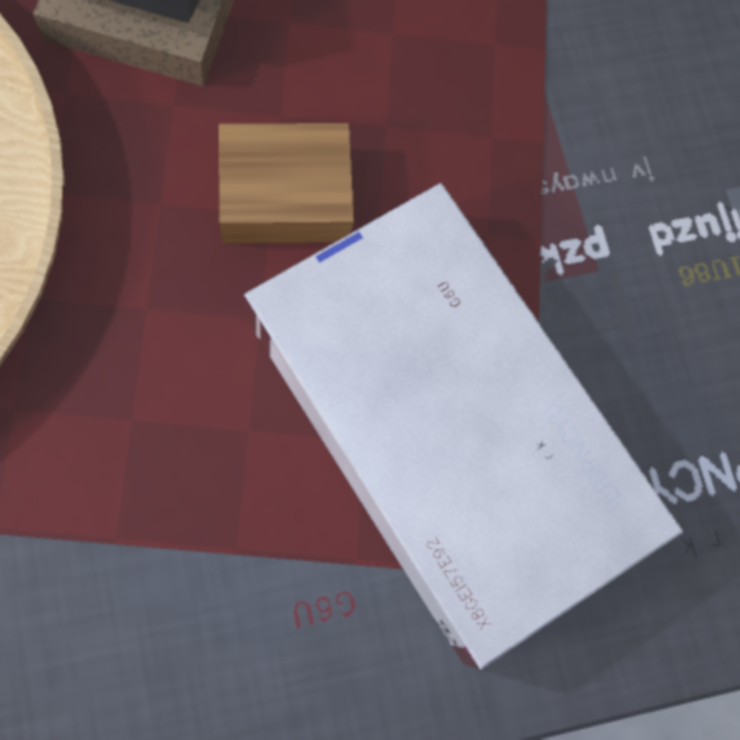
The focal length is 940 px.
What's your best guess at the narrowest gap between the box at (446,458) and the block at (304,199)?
6 mm
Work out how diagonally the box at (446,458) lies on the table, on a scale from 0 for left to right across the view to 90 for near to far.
57 deg
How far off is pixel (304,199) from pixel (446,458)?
100 mm
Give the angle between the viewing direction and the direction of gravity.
16 deg
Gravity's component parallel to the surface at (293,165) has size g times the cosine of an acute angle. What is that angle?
90 deg
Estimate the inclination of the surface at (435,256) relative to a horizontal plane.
0 deg
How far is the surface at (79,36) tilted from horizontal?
90 deg
